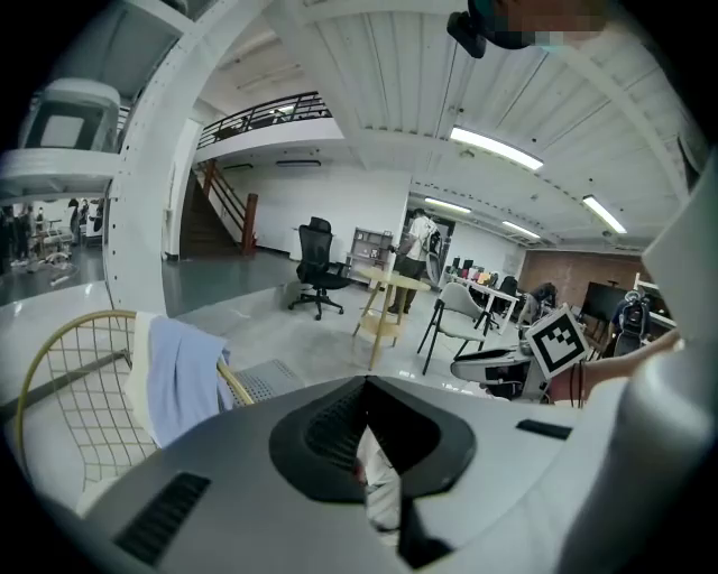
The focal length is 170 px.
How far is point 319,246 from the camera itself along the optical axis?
2087mm

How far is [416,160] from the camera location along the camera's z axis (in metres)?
2.792

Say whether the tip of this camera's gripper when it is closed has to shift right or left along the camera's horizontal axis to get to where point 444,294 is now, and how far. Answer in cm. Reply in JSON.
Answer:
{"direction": "right", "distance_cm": 77.7}

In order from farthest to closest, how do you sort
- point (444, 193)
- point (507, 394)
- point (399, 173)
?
point (444, 193) → point (399, 173) → point (507, 394)

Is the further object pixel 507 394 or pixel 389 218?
pixel 389 218

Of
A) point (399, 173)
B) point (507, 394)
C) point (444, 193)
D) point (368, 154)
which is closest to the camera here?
point (507, 394)

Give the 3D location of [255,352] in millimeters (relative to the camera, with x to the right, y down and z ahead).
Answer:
(-811, 456, 1101)

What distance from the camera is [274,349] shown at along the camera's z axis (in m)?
1.204

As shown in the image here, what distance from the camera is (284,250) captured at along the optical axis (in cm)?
415.2

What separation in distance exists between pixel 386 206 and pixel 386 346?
121.86 inches

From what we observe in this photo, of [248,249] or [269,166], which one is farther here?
[269,166]

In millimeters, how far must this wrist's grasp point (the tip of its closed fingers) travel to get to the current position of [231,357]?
1346

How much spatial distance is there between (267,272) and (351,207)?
2445mm

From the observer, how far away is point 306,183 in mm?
3654

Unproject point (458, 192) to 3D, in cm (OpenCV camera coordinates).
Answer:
(238.3, -251.7, 358.3)

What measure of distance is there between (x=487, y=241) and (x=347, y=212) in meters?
4.329

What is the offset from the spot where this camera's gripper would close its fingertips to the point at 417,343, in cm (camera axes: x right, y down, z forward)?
(61.3, 54.2, 173.5)

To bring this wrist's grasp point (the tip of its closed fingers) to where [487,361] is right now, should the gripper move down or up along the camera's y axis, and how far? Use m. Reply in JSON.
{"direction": "down", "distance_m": 0.048}

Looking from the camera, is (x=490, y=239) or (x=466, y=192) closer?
(x=466, y=192)

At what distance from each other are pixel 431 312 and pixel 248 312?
294.6cm

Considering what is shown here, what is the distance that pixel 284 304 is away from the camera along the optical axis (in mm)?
1955

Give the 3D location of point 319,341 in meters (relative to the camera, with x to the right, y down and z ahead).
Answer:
(-0.403, 0.452, 1.474)

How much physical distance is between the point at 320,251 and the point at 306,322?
928mm

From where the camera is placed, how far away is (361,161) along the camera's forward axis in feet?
9.740

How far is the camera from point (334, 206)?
3676 mm

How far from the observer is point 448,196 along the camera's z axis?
3786 mm

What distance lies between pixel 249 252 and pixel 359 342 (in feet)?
10.316
